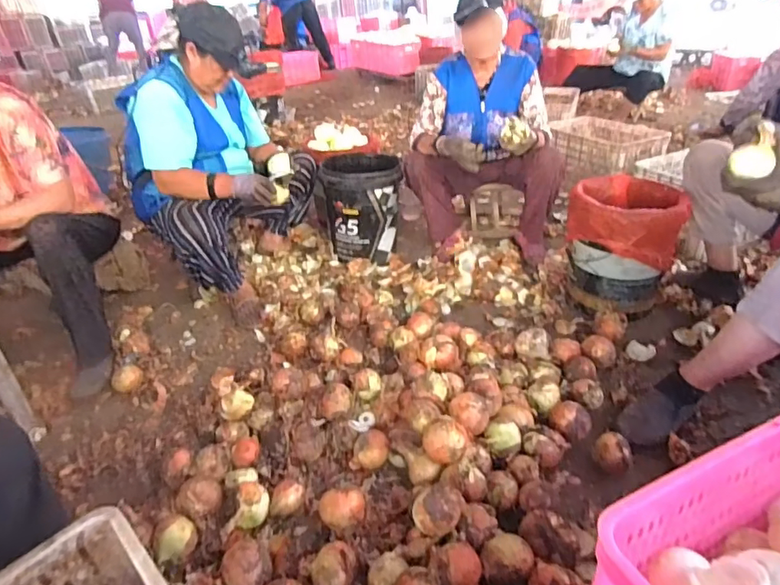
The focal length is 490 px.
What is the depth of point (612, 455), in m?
0.992
